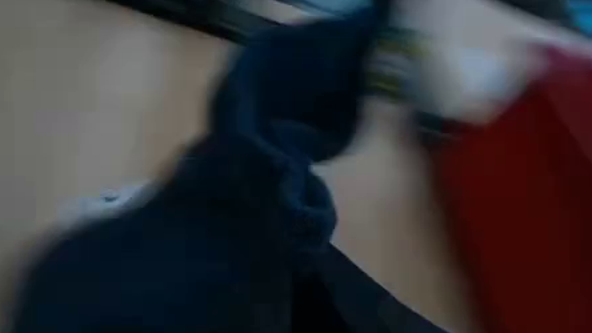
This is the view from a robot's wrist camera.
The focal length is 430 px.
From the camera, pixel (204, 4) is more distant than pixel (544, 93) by 18 cm.
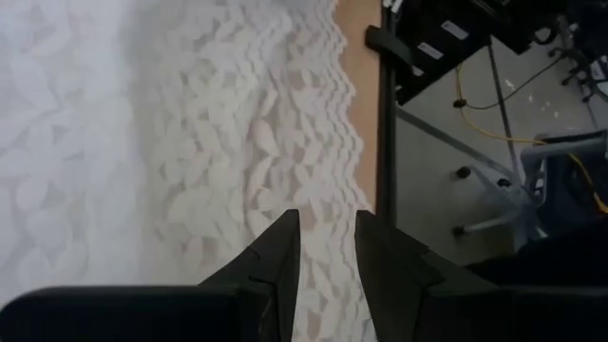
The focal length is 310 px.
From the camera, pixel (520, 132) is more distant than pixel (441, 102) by 37 cm.
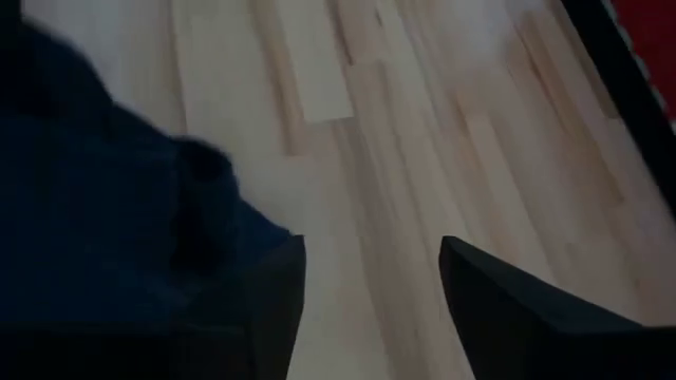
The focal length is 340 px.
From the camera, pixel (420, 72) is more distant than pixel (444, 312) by 6 cm.
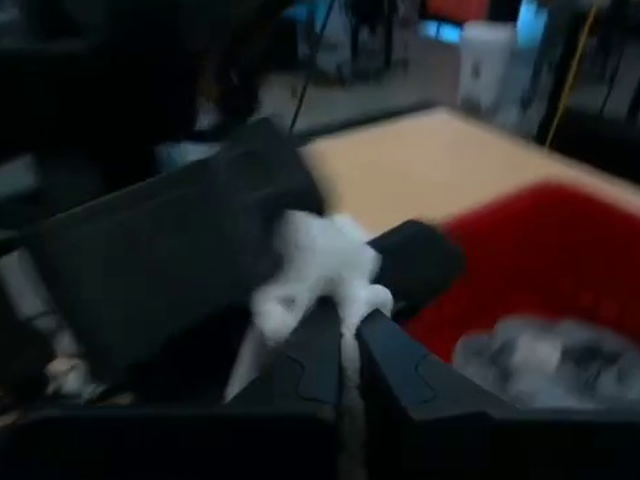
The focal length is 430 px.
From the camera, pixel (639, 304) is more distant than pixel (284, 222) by 49 cm.
